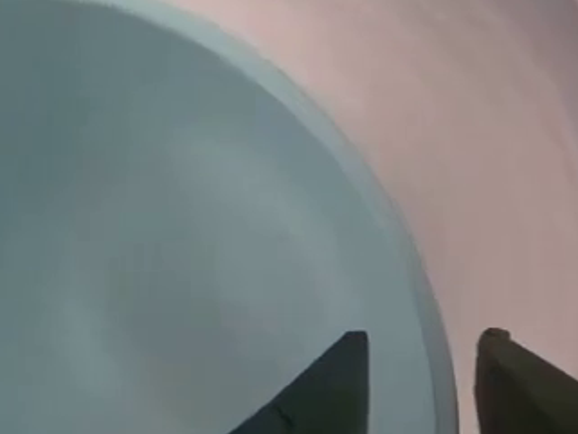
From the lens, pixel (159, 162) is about 6.0 inches away.
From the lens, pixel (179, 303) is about 6.5 inches away.
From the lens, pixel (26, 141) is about 5.7 inches away.
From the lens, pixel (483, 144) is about 5.6 inches away.
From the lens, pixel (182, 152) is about 5.9 inches away.
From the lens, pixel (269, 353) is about 6.2 inches away.
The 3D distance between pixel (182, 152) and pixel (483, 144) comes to 2.9 inches.
